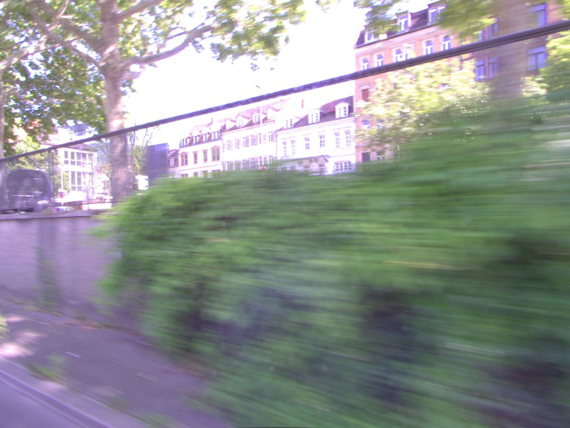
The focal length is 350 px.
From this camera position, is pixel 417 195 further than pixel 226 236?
No

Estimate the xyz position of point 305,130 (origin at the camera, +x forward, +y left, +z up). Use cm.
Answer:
(313, -18, 71)

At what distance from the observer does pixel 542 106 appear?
2214 millimetres

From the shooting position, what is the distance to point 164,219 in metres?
3.28

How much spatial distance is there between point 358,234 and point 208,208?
1516 millimetres

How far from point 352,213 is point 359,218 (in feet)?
0.22

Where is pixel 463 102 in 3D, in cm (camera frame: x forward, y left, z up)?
(249, -124, 75)

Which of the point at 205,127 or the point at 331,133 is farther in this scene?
the point at 205,127

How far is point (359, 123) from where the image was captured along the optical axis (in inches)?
112

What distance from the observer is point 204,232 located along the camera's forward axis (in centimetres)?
302

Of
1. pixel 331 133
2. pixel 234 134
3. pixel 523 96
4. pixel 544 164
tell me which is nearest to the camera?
pixel 544 164

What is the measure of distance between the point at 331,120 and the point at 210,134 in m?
1.53

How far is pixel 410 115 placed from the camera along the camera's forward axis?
107 inches

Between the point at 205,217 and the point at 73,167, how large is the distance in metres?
3.41

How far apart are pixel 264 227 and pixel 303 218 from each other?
1.02 ft

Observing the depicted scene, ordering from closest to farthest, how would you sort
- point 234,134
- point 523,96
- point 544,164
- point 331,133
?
point 544,164 → point 523,96 → point 331,133 → point 234,134

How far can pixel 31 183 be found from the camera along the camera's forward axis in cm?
583

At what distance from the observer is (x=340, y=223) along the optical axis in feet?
8.27

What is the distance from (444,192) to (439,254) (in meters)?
0.39

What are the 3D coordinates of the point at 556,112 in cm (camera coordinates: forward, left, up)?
(212, -160, 57)

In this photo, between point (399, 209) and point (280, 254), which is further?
point (280, 254)

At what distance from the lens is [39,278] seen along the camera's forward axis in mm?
5148

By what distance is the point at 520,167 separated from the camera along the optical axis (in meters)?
1.97
